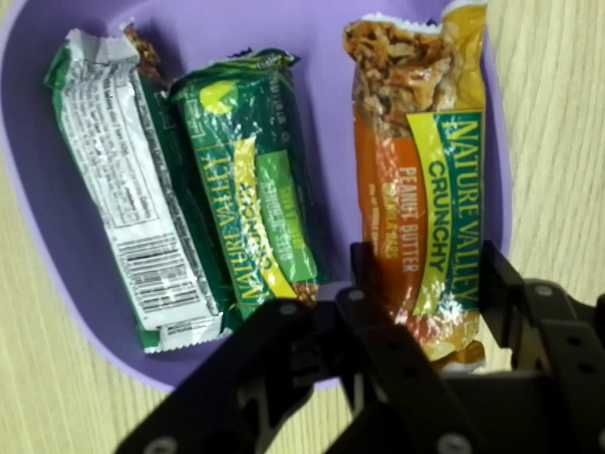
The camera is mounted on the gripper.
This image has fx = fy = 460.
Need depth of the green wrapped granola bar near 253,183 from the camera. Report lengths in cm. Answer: 18
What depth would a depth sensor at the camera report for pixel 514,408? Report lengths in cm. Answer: 8
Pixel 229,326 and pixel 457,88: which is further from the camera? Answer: pixel 229,326
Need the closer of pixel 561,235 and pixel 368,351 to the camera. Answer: pixel 368,351
